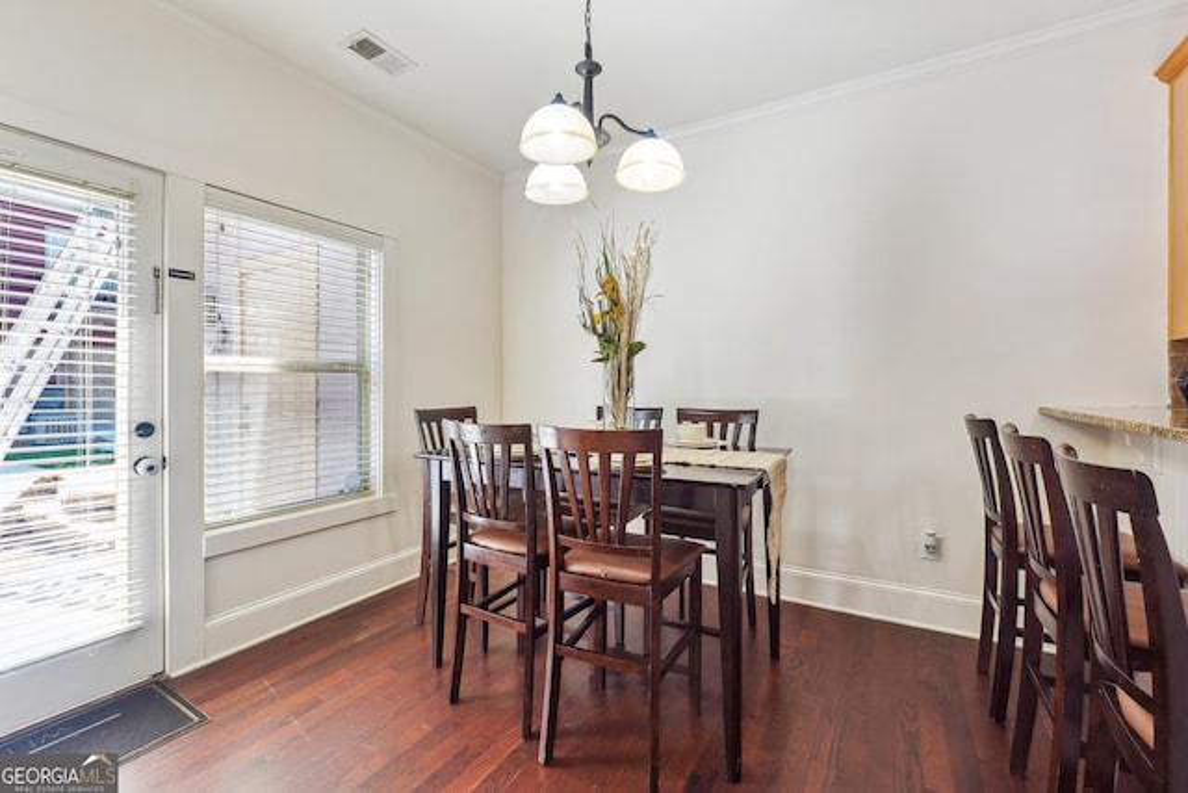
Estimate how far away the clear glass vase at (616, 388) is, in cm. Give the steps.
Opposite edges: (619, 357), (618, 428)
Physical size ~ 28.0 cm
Apparent size = sqrt((619 - 618)**2 + (428 - 357)**2) = 71 px
Focal length ~ 530 px
Depth = focal length * physical size / apparent size = 530 * 28.0 / 71 = 209.0 cm
